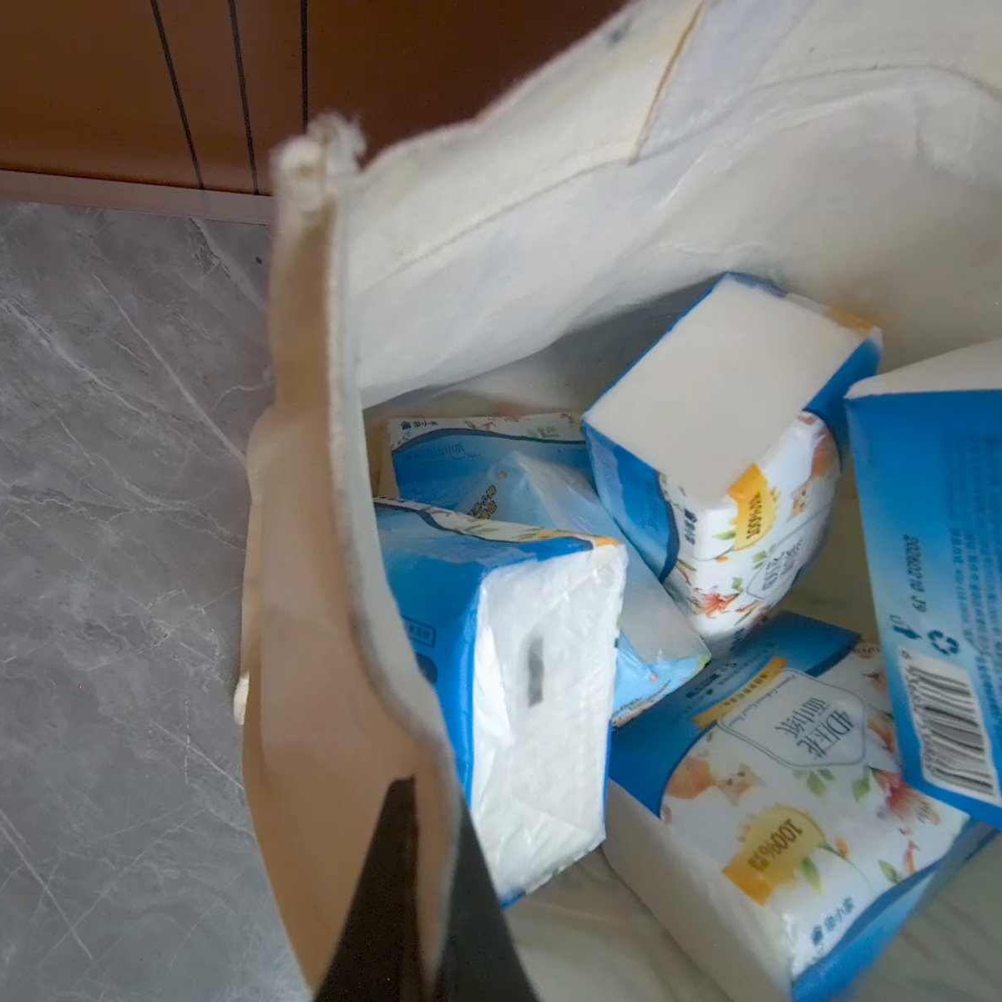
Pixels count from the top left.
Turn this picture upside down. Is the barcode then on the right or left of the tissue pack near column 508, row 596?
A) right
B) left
B
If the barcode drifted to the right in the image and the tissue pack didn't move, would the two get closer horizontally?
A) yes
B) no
B
